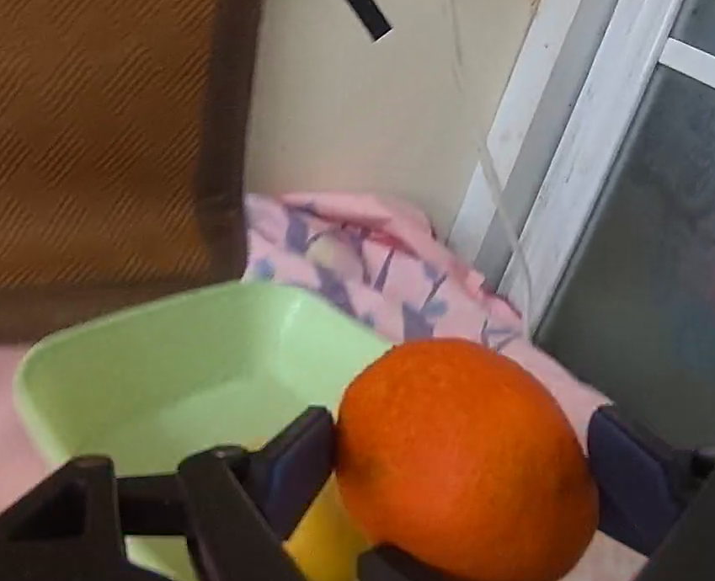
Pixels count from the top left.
the surface at (x=34, y=350) camera distance (cm):
24
the surface at (x=494, y=33) camera range (cm):
52
the surface at (x=318, y=246) distance from lens (cm):
47
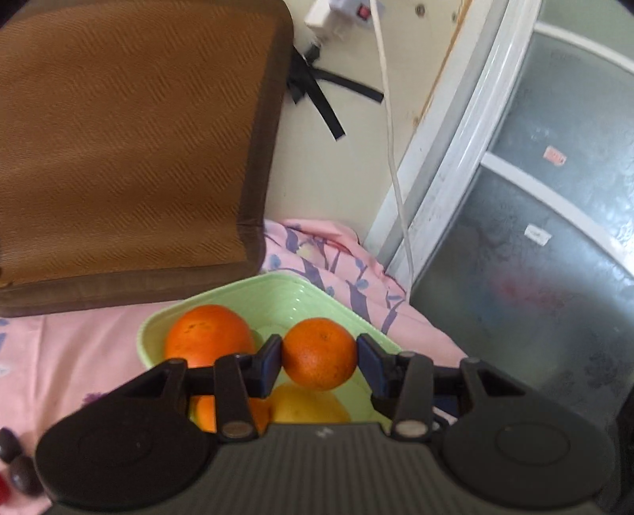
the surface at (x=337, y=161) camera distance (cm):
42
the surface at (x=451, y=62) camera range (cm):
38
the surface at (x=502, y=288) distance from lens (cm):
39
